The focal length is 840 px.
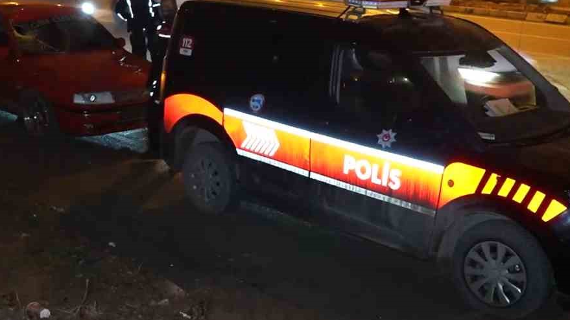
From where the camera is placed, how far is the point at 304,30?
613 centimetres

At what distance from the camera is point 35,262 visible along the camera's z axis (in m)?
5.71

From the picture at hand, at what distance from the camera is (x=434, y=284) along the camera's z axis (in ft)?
18.9

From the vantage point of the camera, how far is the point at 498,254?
5.11 m

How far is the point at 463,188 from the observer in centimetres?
516

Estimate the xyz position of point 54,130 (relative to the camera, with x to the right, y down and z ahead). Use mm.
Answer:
(-2532, -325, 9222)

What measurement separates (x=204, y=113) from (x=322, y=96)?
1320 millimetres

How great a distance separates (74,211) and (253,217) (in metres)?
1.52

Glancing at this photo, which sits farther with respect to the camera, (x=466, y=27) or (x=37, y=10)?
(x=37, y=10)

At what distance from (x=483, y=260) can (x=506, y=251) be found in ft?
0.55

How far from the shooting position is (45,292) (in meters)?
5.24

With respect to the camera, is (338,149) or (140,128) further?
(140,128)

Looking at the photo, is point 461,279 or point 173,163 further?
point 173,163

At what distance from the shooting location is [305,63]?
610 centimetres

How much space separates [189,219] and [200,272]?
1.20 m

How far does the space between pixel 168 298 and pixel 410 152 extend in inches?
69.8

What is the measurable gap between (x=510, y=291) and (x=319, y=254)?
159cm

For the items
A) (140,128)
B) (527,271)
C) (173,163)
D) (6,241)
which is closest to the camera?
(527,271)

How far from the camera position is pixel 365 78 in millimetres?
5779

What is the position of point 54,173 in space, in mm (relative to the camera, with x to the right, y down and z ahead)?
(-2267, 129, 8251)

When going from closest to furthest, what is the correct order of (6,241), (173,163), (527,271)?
1. (527,271)
2. (6,241)
3. (173,163)

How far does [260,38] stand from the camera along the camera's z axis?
6.44 metres

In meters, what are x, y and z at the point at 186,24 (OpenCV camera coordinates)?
(-0.84, -1.15, 7.08)
